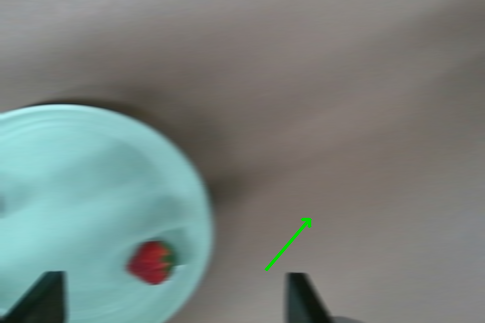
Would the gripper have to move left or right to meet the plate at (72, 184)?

left

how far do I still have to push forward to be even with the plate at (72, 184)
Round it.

roughly 10 centimeters

